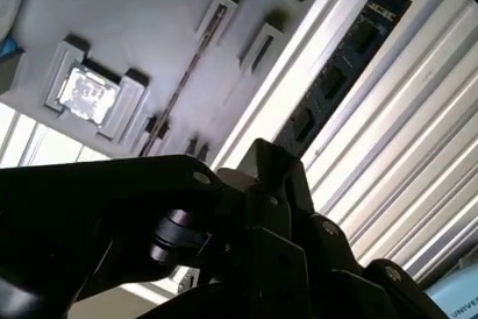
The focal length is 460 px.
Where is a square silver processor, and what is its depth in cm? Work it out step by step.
Position in the image: (87, 96)
Endpoints: (64, 82), (110, 108)
Size in the image = √((110 − 64)² + (108 − 82)²) = 53 px
Real size ≈ 3.7 cm
Depth = focal length × real size ÷ size in the image = 460 × 3.7 ÷ 53 = 32.1 cm
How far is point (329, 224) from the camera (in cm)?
12.5
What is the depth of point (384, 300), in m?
0.095
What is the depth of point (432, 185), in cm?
38.7
